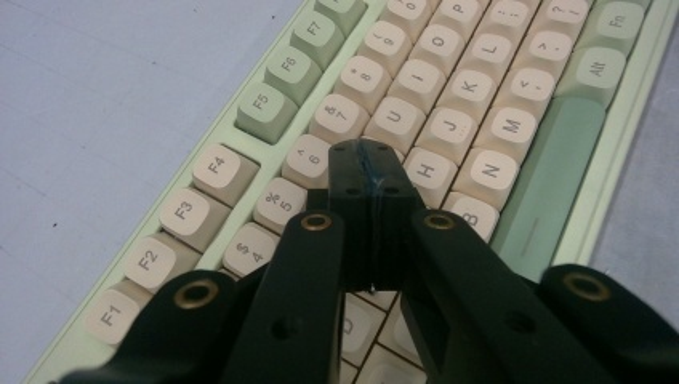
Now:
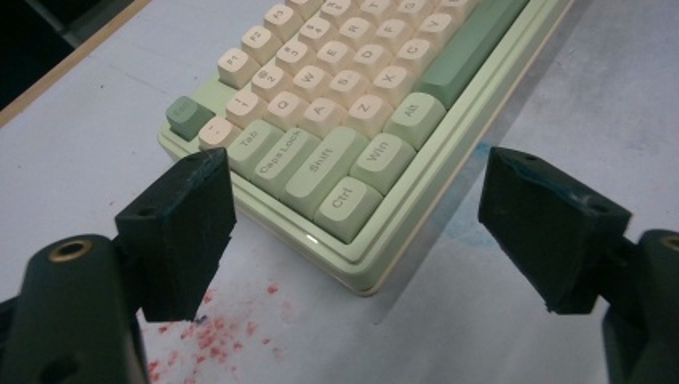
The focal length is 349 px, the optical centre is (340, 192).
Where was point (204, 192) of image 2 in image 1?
on the gripper
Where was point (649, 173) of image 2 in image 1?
out of view
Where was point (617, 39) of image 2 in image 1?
[661, 259]
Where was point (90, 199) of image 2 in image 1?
out of view
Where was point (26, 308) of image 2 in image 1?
on the gripper
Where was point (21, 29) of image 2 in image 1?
out of view
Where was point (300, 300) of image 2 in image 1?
out of view
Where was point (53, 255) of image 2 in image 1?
on the gripper
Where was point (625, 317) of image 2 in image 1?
on the gripper
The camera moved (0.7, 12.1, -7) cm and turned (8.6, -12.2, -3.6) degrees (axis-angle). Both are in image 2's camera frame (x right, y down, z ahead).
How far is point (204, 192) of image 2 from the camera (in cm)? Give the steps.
Same point in image 1: it moves with the camera, so can't triangulate
Estimated depth ≈ 8.8 cm
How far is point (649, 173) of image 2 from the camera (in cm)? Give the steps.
Same point in image 1: out of view, so can't triangulate
Estimated depth ≈ 12.8 cm
